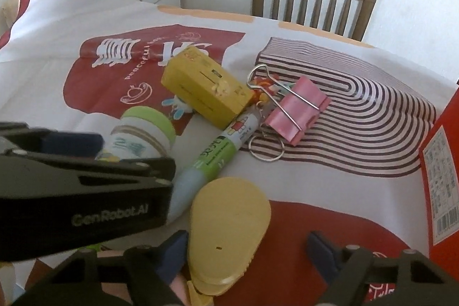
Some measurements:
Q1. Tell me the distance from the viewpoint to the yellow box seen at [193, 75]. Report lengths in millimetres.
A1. About 190 millimetres.

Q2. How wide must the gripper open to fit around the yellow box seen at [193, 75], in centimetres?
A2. About 4 centimetres.

